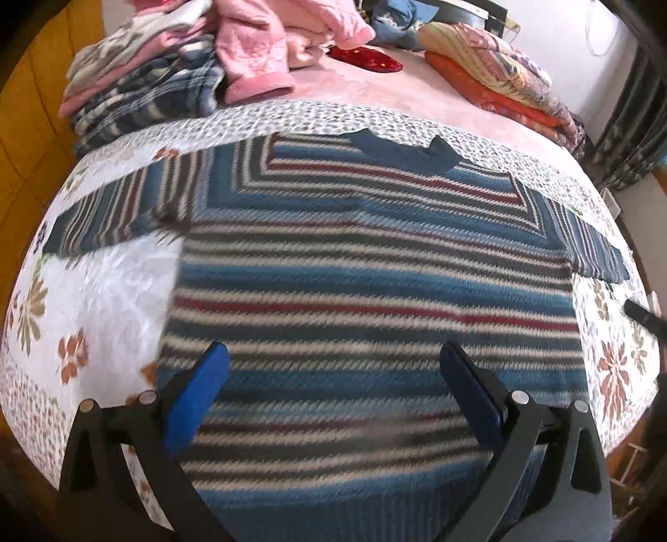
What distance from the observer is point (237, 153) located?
31.6 centimetres

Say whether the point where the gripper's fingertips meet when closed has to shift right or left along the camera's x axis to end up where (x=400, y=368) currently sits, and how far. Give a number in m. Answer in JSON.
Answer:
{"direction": "right", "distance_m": 0.055}

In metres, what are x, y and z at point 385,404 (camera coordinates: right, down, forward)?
(0.041, 0.106, 0.185)

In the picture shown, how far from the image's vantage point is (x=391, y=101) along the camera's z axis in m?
0.480

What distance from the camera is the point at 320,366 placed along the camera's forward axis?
19.6 cm

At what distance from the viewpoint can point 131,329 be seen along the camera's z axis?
0.637 ft

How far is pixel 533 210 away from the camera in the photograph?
319 millimetres

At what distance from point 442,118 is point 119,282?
662mm

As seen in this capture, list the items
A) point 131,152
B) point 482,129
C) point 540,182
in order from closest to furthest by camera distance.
point 131,152 → point 540,182 → point 482,129

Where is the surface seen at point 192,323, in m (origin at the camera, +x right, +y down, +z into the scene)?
(-0.126, 0.044, 0.198)

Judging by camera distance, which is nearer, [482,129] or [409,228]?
[409,228]

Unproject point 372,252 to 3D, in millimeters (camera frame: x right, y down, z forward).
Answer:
(37, -20, 250)

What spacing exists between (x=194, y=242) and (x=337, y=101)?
16.47 inches

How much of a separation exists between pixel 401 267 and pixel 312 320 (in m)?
0.101

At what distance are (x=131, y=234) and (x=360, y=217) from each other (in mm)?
279

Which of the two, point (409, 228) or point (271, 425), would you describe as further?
point (409, 228)

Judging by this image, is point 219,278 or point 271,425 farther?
point 219,278

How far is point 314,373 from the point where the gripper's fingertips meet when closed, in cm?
7.8

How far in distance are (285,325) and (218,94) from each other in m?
0.509

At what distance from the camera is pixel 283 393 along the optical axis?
7.16 inches

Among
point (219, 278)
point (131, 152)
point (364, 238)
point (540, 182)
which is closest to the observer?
point (219, 278)

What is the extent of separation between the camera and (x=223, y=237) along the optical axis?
245mm

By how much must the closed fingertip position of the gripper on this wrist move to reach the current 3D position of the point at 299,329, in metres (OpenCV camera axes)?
(-0.029, 0.012, 0.078)

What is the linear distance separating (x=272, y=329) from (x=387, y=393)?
0.357 ft

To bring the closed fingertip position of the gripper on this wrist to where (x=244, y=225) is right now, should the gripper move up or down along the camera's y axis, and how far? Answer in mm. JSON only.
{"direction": "up", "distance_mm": 85}

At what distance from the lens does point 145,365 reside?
0.593 feet

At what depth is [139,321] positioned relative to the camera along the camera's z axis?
7.87 inches
